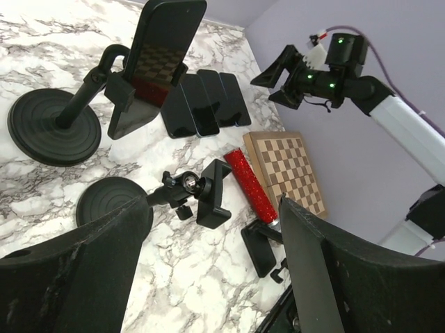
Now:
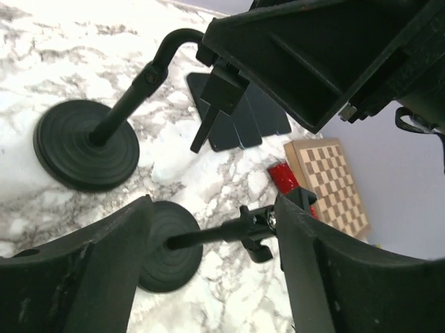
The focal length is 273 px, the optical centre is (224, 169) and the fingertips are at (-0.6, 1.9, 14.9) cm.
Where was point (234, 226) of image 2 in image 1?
[162, 190]
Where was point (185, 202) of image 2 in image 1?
[140, 180]
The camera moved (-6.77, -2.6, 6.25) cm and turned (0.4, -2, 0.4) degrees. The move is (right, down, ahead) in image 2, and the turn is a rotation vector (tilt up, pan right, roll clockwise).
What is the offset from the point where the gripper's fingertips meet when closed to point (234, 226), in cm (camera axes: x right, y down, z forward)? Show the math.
Same point in image 1: (162, 190)
Lens distortion: small
With the camera's turn undone = (162, 190) rotated by (-0.4, 2, -0.4) degrees = (172, 192)
Shift in x = 172 − 234 = -62 px
Pixels from centre = 172 − 224 = -52 px
Depth = (focal length × move right − pixels from centre × move ahead) / shift = (273 × (-6.77) − (-52) × 6.25) / (-62) = (-1848.21 − (-325)) / (-62) = -1523.21 / (-62) = 24.6 cm
Right of the camera = (x − centre x) × depth / focal length = (234 − 224) × 24.6 / 273 = 0.9 cm
Down from the camera = (y − centre y) × depth / focal length = (226 − 169) × 24.6 / 273 = 5.1 cm
Offset = (right, down, depth) − fingertips = (0.9, 5.1, 24.6) − (-0.6, 1.9, 14.9) = (1.5, 3.2, 9.7) cm
Between the fingers? no
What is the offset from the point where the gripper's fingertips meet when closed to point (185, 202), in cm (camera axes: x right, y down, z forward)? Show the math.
Same point in image 1: (140, 180)
Lens distortion: small
With the camera's turn undone = (140, 180) rotated by (-0.4, 2, -0.4) degrees = (150, 182)
Shift in x = 150 − 185 = -35 px
Pixels from centre = 150 − 224 = -74 px
Depth = (focal length × move right − pixels from centre × move ahead) / shift = (273 × (-6.77) − (-74) × 6.25) / (-35) = (-1848.21 − (-462.5)) / (-35) = -1385.71 / (-35) = 39.6 cm
Right of the camera = (x − centre x) × depth / focal length = (185 − 224) × 39.6 / 273 = -5.7 cm
Down from the camera = (y − centre y) × depth / focal length = (202 − 169) × 39.6 / 273 = 4.8 cm
Offset = (right, down, depth) − fingertips = (-5.7, 4.8, 39.6) − (-0.6, 1.9, 14.9) = (-5.1, 2.9, 24.7) cm
Between the fingers? no
